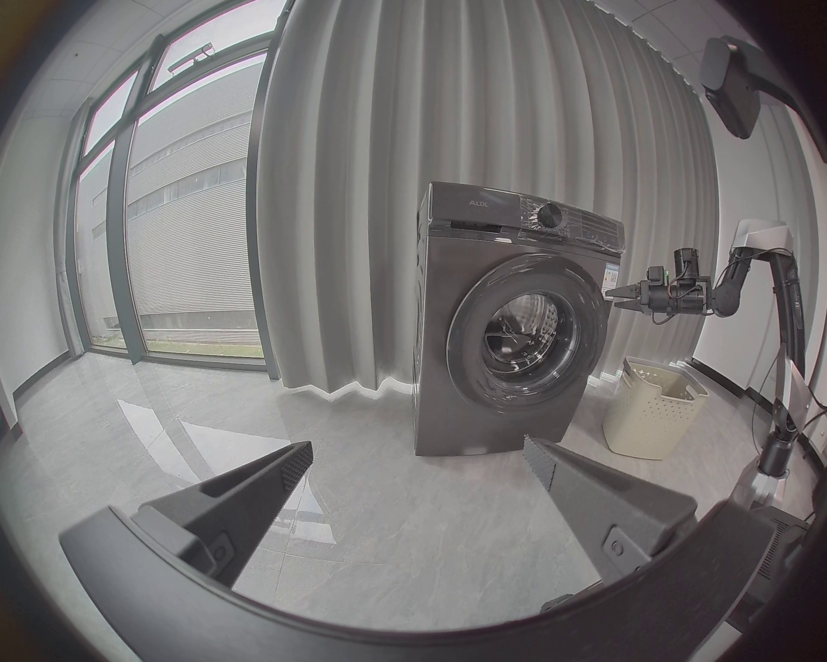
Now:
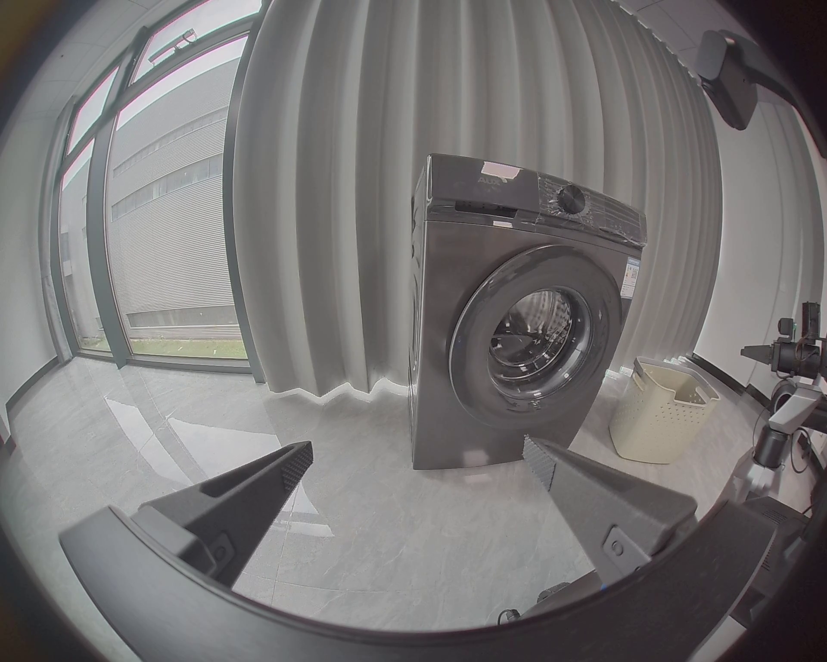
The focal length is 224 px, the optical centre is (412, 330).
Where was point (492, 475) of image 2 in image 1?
[488, 463]
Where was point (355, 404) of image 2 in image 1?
[363, 400]
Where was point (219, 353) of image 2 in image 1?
[234, 352]
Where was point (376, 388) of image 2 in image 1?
[382, 386]
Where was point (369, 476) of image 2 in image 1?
[375, 461]
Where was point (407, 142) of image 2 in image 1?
[413, 163]
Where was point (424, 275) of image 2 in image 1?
[426, 280]
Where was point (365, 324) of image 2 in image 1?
[374, 325]
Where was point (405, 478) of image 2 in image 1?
[408, 463]
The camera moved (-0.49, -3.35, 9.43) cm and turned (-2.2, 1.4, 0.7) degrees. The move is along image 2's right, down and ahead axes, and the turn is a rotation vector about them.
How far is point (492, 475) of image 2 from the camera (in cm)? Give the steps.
Match in image 1: (488, 463)
Lens distortion: too large to triangulate
Depth by eye ≈ 63.8 cm
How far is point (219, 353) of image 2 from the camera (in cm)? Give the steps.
Match in image 1: (234, 352)
Lens distortion: too large to triangulate
Depth by eye ≈ 115.1 cm
